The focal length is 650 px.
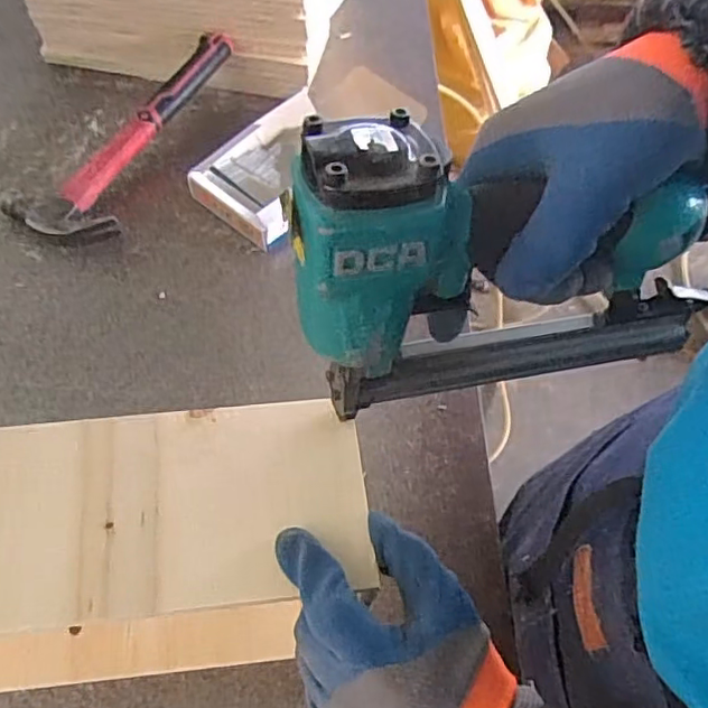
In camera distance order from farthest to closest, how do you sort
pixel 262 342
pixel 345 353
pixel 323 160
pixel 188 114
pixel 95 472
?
1. pixel 188 114
2. pixel 262 342
3. pixel 95 472
4. pixel 345 353
5. pixel 323 160

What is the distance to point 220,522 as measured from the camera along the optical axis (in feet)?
1.129

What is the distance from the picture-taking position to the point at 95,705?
1.506ft

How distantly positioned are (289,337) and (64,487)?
33.3 cm

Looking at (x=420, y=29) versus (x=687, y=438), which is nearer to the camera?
(x=687, y=438)

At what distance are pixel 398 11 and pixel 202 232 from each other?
51.7 cm

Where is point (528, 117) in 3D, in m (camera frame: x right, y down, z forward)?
(0.076, -0.102, 0.300)

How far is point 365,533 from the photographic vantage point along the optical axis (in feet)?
1.121

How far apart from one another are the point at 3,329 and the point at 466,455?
1.559 feet

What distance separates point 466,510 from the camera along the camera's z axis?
578 mm

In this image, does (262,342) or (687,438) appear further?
(262,342)

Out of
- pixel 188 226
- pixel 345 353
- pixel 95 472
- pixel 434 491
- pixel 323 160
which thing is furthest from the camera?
pixel 188 226

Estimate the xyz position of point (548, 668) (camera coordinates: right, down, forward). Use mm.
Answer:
(135, 218, 432)

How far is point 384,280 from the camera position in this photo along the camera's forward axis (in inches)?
10.90

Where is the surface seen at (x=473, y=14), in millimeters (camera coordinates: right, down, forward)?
(254, -722, 1501)

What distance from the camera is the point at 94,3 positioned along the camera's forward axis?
82.6 centimetres

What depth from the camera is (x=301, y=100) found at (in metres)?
0.820

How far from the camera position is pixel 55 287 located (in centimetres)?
68.5

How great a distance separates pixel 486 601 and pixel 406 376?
27.6 cm

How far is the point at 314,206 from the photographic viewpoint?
10.18 inches

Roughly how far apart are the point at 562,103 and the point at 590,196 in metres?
0.043

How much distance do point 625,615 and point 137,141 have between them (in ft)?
2.251

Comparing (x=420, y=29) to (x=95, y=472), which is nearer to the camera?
(x=95, y=472)
